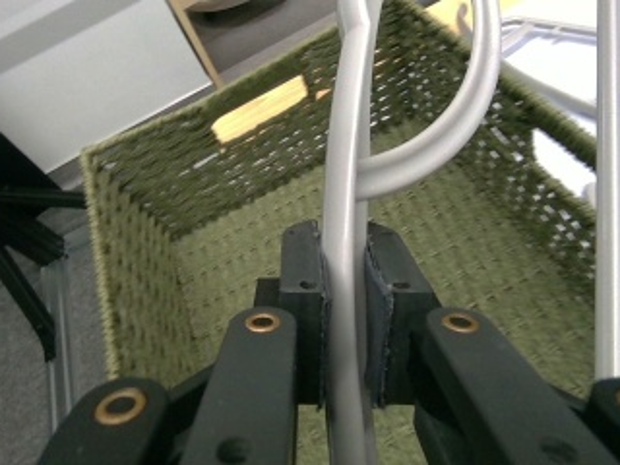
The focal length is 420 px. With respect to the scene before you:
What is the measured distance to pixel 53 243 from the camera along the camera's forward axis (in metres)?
1.209

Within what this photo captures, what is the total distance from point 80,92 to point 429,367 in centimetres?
140.3

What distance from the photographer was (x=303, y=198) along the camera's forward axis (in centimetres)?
36.2

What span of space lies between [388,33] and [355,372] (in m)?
0.296

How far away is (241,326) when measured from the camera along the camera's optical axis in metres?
0.071

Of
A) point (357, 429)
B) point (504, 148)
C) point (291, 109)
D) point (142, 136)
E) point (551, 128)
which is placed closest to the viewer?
point (357, 429)

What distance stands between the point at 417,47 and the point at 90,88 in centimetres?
119.9

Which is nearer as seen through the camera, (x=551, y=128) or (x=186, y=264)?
(x=551, y=128)

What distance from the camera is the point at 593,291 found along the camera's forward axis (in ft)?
0.828

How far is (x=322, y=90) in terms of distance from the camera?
0.335 metres

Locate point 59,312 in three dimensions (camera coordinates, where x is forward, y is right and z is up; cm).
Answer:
(111.0, -68.4, -21.9)

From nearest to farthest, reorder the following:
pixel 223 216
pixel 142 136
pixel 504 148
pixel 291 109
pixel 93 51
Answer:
pixel 504 148, pixel 142 136, pixel 291 109, pixel 223 216, pixel 93 51

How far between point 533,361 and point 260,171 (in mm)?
242

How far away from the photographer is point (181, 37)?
1261 mm

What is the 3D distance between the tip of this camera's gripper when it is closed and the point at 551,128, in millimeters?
165

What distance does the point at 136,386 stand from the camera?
0.060 meters

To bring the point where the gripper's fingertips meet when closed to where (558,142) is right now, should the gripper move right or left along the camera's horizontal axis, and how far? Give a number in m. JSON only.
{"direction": "right", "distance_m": 0.119}

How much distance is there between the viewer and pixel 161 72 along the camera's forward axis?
1297mm

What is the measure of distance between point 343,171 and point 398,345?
0.130ft

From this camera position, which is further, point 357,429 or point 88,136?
point 88,136

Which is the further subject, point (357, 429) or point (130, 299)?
point (130, 299)

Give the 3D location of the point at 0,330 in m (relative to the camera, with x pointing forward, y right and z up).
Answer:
(1.117, -0.855, -0.271)

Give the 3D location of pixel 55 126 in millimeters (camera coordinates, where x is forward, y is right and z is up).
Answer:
(1228, -771, 319)

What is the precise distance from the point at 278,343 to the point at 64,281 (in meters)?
1.306

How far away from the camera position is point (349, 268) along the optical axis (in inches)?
3.63

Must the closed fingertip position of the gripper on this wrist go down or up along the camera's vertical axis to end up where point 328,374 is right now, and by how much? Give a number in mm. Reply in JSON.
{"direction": "down", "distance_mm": 23}

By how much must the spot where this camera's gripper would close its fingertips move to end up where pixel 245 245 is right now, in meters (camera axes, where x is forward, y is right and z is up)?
(0.236, -0.061, -0.004)
